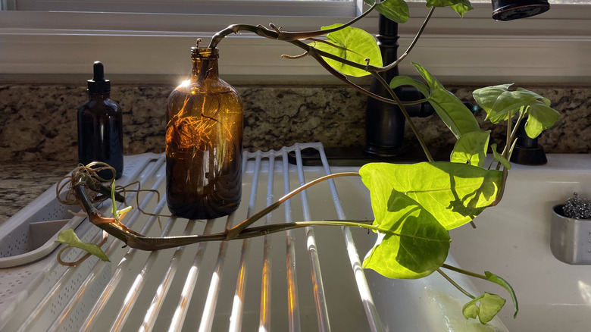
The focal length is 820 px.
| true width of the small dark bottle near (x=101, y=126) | 0.055 m |
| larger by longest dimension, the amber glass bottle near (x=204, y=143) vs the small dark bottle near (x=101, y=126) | the amber glass bottle |
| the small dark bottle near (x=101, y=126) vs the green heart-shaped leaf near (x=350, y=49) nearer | the green heart-shaped leaf |
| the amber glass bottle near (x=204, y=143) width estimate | 0.082 m |
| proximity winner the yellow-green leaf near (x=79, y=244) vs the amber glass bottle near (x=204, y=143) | the yellow-green leaf |
